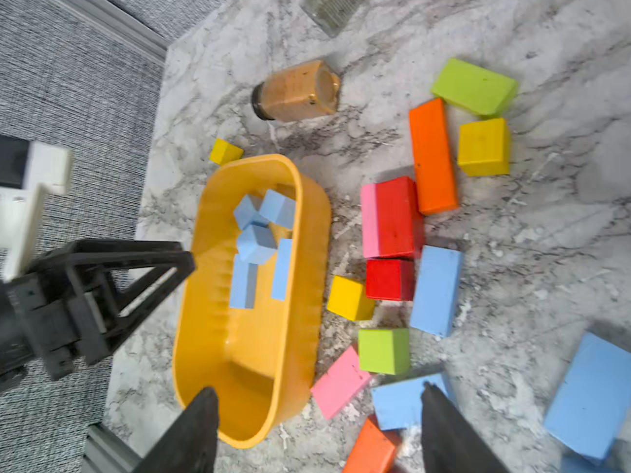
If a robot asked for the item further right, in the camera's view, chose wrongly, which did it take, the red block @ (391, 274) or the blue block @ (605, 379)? the red block
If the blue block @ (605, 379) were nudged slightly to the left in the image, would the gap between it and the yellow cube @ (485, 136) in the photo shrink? yes
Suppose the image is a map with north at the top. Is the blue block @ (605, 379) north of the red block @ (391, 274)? no
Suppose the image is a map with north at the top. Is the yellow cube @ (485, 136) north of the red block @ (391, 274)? yes
